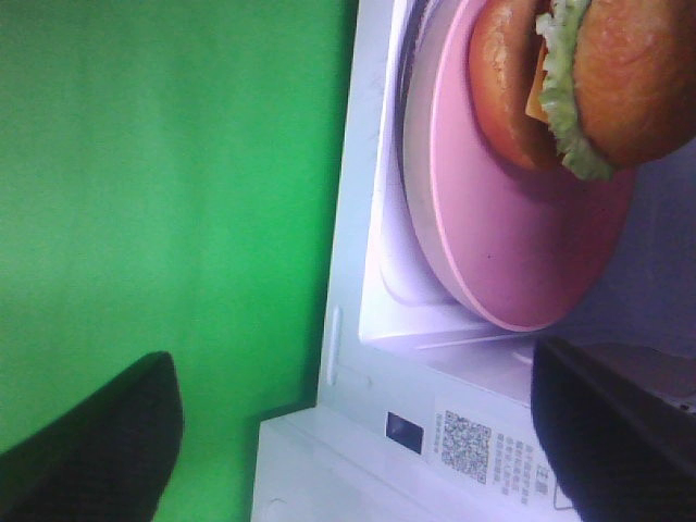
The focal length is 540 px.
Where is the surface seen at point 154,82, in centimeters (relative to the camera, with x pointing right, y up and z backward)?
(-8.2, 6.8, -23.3)

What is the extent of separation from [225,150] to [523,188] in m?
0.182

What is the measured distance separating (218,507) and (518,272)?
0.696ft

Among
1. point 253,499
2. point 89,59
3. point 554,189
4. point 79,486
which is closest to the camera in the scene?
point 79,486

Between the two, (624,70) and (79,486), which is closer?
(79,486)

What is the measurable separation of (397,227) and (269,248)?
2.65 inches

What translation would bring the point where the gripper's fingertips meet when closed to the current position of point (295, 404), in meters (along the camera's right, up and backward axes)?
(-0.029, -0.059, -0.182)

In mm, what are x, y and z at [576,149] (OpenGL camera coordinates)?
(109, 44, -260)

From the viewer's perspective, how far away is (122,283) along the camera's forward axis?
0.772ft

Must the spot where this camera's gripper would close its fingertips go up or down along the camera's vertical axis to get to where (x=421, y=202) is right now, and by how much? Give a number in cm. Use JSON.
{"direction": "up", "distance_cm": 4.9}

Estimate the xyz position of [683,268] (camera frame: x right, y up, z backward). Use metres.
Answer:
(0.247, -0.020, -0.404)

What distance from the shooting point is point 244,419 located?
11.14 inches

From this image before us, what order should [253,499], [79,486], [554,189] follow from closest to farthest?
[79,486], [253,499], [554,189]

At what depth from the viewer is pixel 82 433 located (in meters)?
0.080

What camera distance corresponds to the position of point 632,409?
0.091 m

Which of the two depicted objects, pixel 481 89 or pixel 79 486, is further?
pixel 481 89

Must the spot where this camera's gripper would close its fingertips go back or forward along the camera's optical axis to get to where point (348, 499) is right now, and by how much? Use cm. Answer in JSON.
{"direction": "forward", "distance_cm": 9.5}

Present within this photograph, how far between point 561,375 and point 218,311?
19.0cm

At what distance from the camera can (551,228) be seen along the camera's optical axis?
1.161 ft

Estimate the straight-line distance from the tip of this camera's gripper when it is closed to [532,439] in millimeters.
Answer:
110

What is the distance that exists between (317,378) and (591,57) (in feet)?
0.699

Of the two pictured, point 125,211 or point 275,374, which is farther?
point 275,374

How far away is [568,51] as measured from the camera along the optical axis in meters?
0.242

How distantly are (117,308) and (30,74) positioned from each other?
98 millimetres

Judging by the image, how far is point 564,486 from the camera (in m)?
0.110

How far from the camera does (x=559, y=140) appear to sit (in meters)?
0.259

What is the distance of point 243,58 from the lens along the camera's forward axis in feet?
0.850
